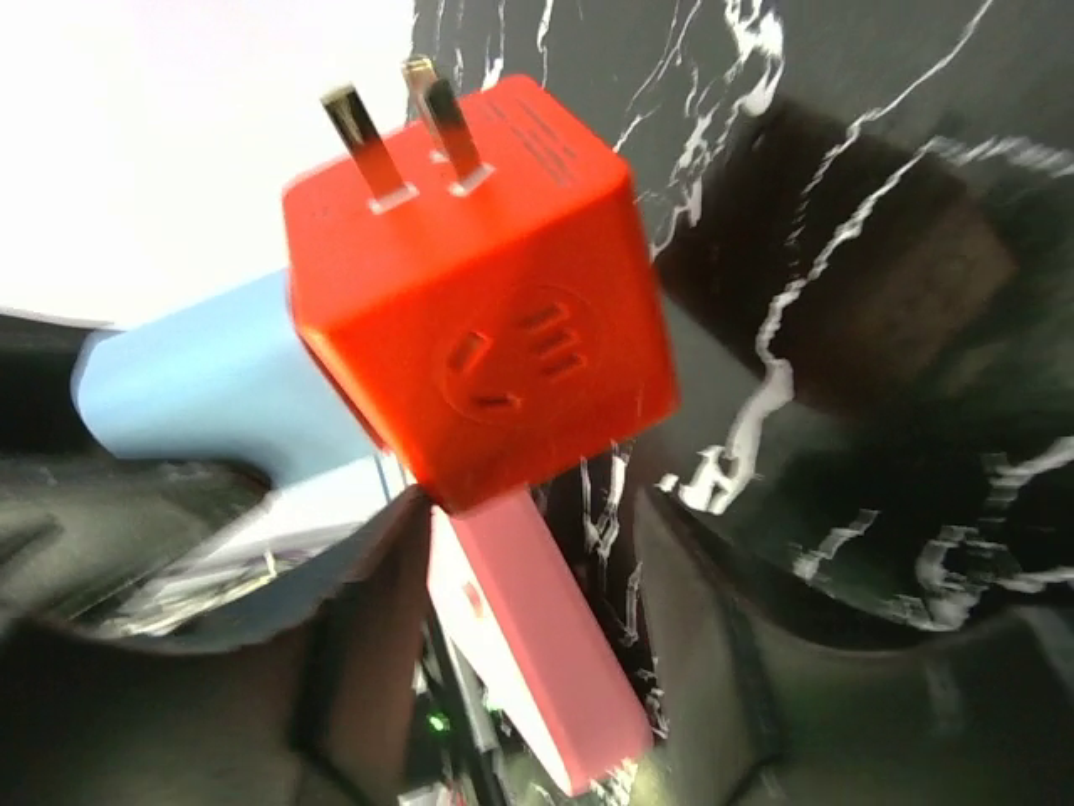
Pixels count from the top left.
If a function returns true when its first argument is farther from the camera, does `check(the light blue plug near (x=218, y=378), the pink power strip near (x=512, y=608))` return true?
No.
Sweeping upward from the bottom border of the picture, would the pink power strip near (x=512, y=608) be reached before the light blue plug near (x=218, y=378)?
Yes.
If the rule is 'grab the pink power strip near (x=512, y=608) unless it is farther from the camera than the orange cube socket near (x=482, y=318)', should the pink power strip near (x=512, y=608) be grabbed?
No.
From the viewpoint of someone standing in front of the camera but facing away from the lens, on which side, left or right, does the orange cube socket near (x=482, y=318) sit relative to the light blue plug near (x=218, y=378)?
Right.
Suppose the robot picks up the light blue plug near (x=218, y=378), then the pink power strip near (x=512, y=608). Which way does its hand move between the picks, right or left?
Right.
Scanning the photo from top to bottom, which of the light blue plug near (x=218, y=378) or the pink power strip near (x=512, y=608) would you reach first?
The light blue plug.
